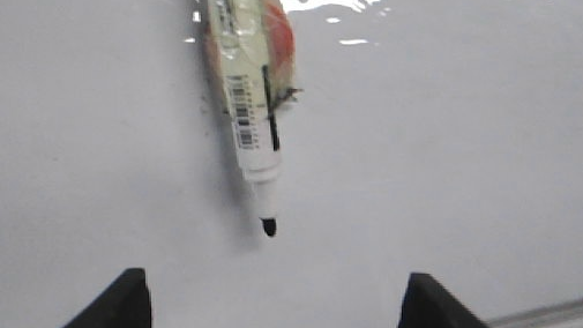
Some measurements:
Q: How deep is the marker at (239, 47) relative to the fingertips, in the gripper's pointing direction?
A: 7.8cm
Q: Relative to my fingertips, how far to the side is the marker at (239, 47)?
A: left: 1.0cm
